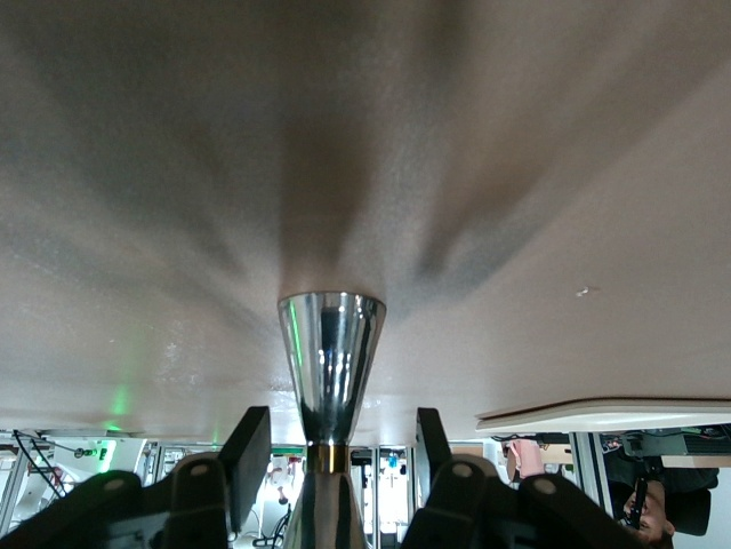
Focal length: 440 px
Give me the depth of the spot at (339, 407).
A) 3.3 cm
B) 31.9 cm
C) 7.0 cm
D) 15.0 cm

D

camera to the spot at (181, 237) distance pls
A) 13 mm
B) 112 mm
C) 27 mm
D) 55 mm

B

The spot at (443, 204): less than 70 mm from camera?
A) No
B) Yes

A

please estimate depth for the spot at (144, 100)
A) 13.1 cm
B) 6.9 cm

B

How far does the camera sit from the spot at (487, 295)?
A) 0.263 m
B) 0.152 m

B

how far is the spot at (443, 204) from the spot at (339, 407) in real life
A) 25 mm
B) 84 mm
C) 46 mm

B

